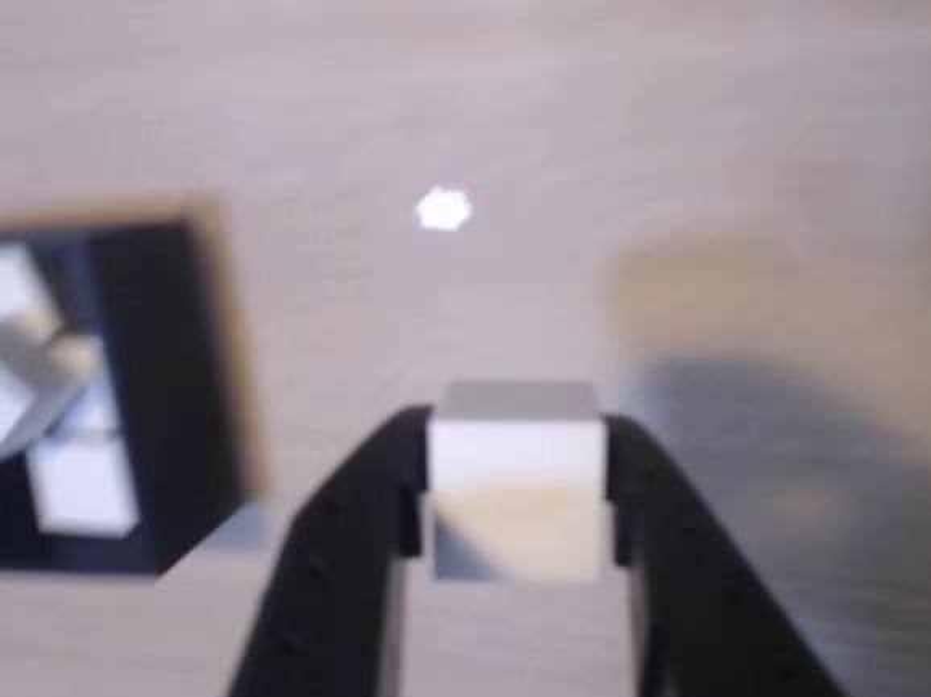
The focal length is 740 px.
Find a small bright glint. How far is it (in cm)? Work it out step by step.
Location: (440, 210)
Endpoints: (414, 208), (472, 208)
Apparent size = 472 − 414 = 58 px
Physical size ≈ 1.5 cm
Distance = focal length × physical size / apparent size = 740 × 1.5 / 58 = 19.1 cm
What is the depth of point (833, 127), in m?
0.176
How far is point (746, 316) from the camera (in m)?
0.183
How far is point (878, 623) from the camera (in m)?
0.189
